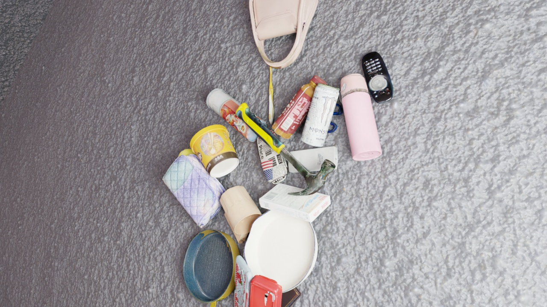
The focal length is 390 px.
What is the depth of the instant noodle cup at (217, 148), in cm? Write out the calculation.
Edges: (201, 129), (232, 171)
Physical size across the line of sight: about 15.1 cm
Size in the image = sqrt((232 - 201)^2 + (171 - 129)^2) = 52 px
Distance = focal length * physical size / size in the image = 390 * 15.1 / 52 = 113.2 cm
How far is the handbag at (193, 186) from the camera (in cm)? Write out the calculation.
Edges: (174, 159), (217, 213)
Physical size across the line of sight: about 20.0 cm
Size in the image = sqrt((217 - 174)^2 + (213 - 159)^2) = 69 px
Distance = focal length * physical size / size in the image = 390 * 20.0 / 69 = 113.0 cm
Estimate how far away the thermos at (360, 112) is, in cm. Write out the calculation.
Edges: (349, 74), (368, 160)
Physical size across the line of sight: about 20.3 cm
Size in the image = sqrt((368 - 349)^2 + (160 - 74)^2) = 88 px
Distance = focal length * physical size / size in the image = 390 * 20.3 / 88 = 90.0 cm
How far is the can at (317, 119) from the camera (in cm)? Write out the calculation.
Edges: (329, 85), (311, 145)
Physical size across the line of sight: about 15.1 cm
Size in the image = sqrt((329 - 311)^2 + (145 - 85)^2) = 63 px
Distance = focal length * physical size / size in the image = 390 * 15.1 / 63 = 93.5 cm
